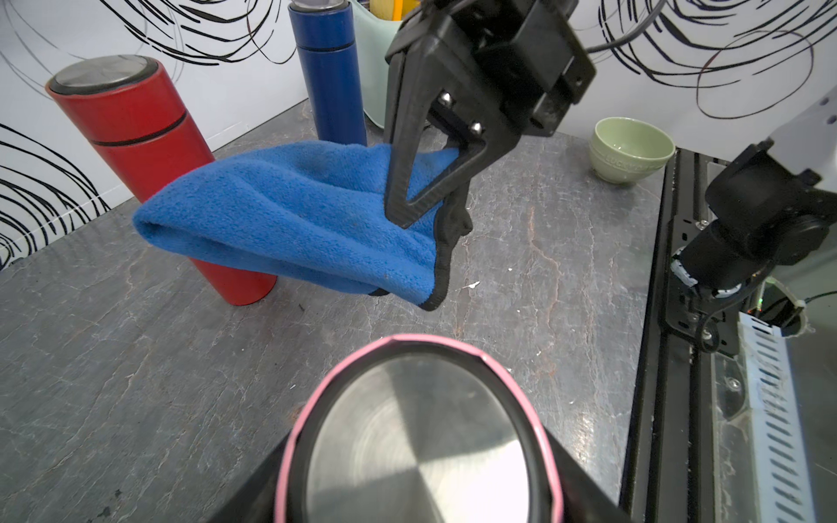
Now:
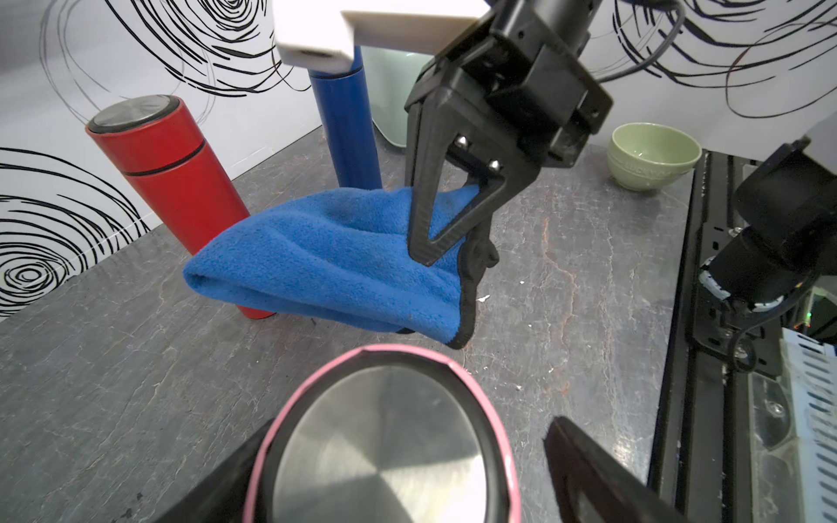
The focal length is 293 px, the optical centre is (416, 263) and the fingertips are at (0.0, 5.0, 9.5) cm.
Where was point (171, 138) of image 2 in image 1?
[149, 105]
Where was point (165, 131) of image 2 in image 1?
[142, 96]
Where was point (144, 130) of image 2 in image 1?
[118, 95]
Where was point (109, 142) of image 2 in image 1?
[76, 106]
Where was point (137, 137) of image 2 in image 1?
[110, 101]
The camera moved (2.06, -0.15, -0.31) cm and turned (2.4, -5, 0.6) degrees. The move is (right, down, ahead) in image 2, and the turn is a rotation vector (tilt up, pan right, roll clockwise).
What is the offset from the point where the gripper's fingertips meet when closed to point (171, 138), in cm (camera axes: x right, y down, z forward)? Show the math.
In image 1: (149, 105)
Lens distortion: small
Corrected for the turn = (149, 105) rotated by (-2.4, 5, -0.6) degrees = (196, 133)
Shift in x = 196 - 171 = 25 px
Pixels from centre = 196 - 416 = -220 px
Depth = (focal length · move right - pixels from centre · move ahead) / shift = (293 · 2.06 - (-220) · (-0.31)) / 25 = (603.58 - 68.2) / 25 = 535.38 / 25 = 21.4 cm
Right of the camera ≈ -18.0 cm
Down from the camera ≈ -8.6 cm
Offset = (right, down, depth) - fingertips = (-18.0, -8.6, 21.4) - (0.0, 5.0, 9.5) = (-18.0, -13.6, 11.9) cm
Would closing now pinch that exact spot? no
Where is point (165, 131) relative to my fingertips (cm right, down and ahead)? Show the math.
In image 1: (142, 96)
Lens distortion: small
Corrected for the turn = (142, 96) rotated by (-2.4, 5, -0.6) degrees = (190, 125)
Shift in x = 190 - 165 = 25 px
Pixels from centre = 190 - 416 = -226 px
Depth = (focal length · move right - pixels from centre · move ahead) / shift = (293 · 2.06 - (-226) · (-0.31)) / 25 = (603.58 - 70.06) / 25 = 533.52 / 25 = 21.3 cm
Right of the camera ≈ -18.3 cm
Down from the camera ≈ -9.1 cm
Offset = (right, down, depth) - fingertips = (-18.3, -9.1, 21.3) - (0.0, 5.0, 9.5) = (-18.3, -14.1, 11.8) cm
Would closing now pinch that exact spot? no
